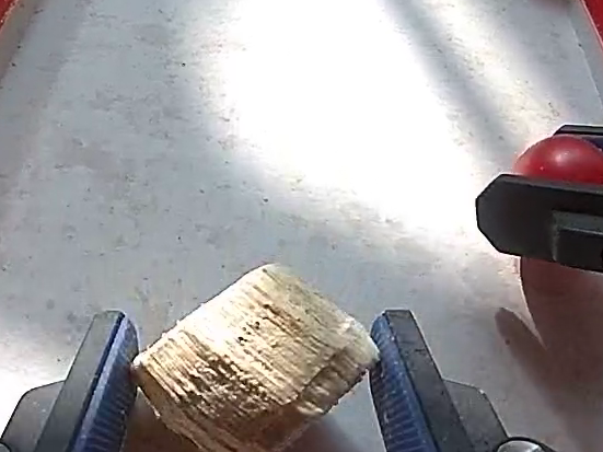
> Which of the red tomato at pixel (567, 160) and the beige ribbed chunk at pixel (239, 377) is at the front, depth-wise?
The beige ribbed chunk
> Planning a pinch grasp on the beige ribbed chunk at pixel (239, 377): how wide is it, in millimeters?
34mm
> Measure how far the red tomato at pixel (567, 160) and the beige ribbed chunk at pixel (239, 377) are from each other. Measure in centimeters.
9.6cm
